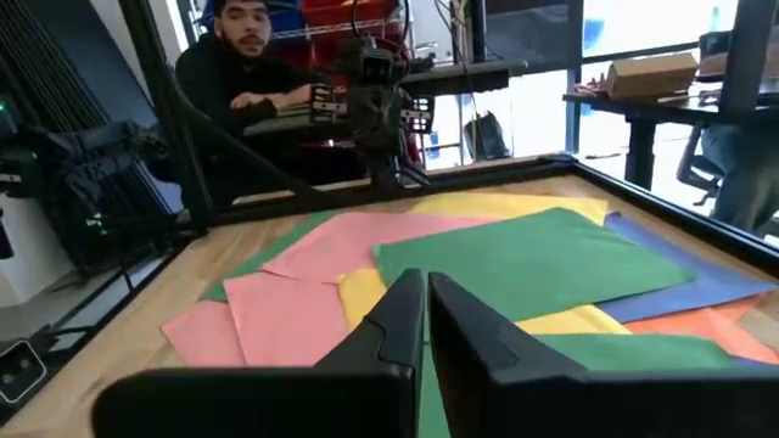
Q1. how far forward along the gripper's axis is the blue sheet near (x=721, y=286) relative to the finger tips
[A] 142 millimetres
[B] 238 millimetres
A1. [B]

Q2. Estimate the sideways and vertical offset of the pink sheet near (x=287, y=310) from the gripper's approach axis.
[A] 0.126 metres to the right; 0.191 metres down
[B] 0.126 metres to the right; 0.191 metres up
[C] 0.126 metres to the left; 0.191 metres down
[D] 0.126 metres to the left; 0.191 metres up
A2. [C]

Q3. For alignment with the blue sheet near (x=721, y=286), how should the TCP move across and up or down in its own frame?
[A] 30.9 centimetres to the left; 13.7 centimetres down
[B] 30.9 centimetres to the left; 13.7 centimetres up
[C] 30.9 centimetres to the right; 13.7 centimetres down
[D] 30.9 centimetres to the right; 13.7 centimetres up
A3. [C]

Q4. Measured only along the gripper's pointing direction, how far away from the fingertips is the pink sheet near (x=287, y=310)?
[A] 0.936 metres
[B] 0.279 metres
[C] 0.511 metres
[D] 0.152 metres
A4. [B]

